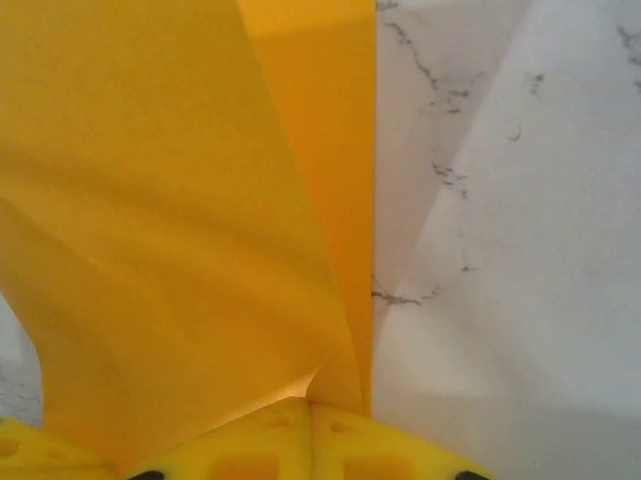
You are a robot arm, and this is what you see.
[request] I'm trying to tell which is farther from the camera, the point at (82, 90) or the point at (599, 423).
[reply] the point at (82, 90)
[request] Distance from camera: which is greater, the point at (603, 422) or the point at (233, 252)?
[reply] the point at (233, 252)
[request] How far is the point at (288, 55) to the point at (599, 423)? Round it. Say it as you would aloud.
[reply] seven centimetres
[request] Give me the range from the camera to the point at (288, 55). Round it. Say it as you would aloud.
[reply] eight centimetres
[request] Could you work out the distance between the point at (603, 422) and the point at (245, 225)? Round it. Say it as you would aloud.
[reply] six centimetres
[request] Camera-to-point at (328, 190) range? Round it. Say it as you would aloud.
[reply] eight centimetres
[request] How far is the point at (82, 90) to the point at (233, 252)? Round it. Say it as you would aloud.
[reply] four centimetres
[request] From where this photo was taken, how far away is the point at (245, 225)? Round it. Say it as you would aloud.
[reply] nine centimetres
